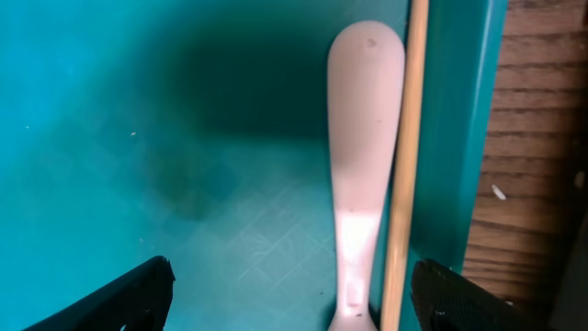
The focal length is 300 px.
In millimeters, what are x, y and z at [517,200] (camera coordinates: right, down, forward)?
(80, 13, 105)

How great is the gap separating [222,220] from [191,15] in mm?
72

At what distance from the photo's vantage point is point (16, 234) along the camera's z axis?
0.124 metres

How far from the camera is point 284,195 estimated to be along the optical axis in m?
0.110

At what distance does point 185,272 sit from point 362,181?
82mm

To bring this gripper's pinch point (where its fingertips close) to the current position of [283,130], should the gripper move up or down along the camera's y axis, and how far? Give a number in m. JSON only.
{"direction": "up", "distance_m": 0.047}

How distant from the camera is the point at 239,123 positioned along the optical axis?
0.103 m

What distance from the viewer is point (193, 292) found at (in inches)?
4.98

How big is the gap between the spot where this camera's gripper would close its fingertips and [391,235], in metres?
0.039

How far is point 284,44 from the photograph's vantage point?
94mm

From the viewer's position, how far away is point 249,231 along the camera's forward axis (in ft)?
0.378

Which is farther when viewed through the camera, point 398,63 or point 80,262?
point 80,262

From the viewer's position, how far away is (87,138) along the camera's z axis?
0.355ft

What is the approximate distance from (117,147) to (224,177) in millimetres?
41

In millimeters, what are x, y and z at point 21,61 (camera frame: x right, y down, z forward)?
(-92, -35, 101)

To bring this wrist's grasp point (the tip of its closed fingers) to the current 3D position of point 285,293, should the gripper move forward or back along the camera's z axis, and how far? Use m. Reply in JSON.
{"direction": "forward", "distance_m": 0.028}

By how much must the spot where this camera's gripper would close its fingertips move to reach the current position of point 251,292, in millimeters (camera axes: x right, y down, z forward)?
(-17, 19, 29)

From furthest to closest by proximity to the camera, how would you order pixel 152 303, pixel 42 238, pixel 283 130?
pixel 42 238, pixel 283 130, pixel 152 303

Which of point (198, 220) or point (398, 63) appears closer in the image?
point (398, 63)

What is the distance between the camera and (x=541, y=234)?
0.354 ft

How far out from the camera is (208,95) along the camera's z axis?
0.101m

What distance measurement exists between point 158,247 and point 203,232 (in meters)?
0.021

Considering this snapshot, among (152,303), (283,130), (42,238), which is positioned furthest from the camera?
(42,238)

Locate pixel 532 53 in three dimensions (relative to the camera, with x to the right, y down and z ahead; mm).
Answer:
(73, -34, 90)

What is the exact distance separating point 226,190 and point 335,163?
0.138 ft

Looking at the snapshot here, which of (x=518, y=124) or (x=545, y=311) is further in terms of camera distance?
(x=545, y=311)
